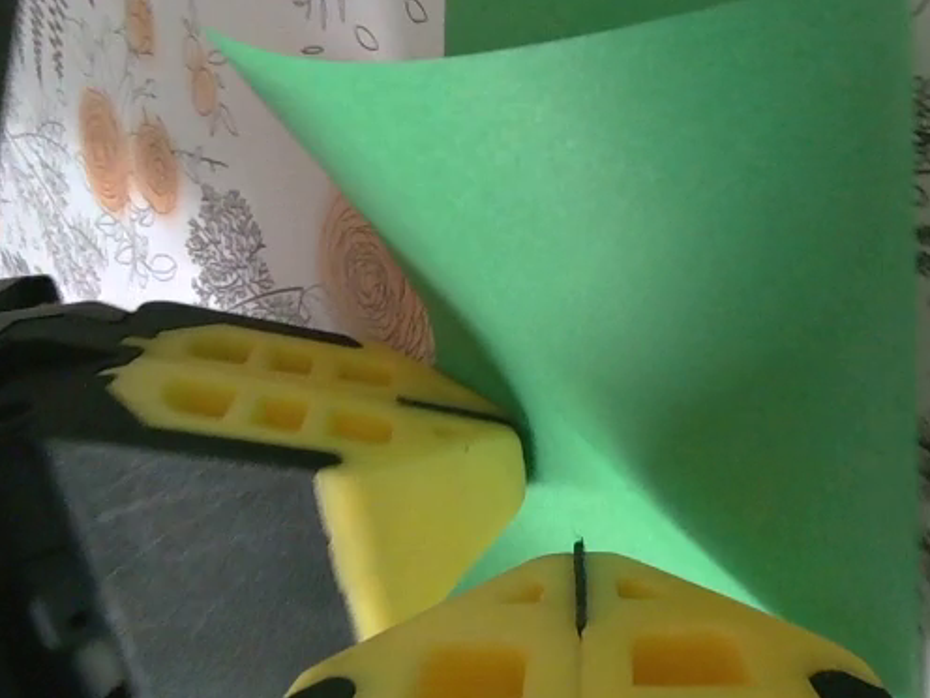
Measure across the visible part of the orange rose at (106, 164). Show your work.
True span ≈ 3.9 cm
Edges: (96, 91), (113, 212)
Apparent span = √((113 − 96)² + (212 − 91)²) = 122 px
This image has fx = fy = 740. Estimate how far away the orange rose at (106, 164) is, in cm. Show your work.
Depth = focal length × true span / apparent span = 740 × 3.9 / 122 = 23.7 cm
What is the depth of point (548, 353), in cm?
11.4
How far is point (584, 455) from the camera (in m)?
0.120
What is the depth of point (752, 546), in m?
0.100
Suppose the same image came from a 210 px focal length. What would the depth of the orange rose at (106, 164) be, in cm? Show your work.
Depth = focal length × true span / apparent span = 210 × 3.9 / 122 = 6.7 cm
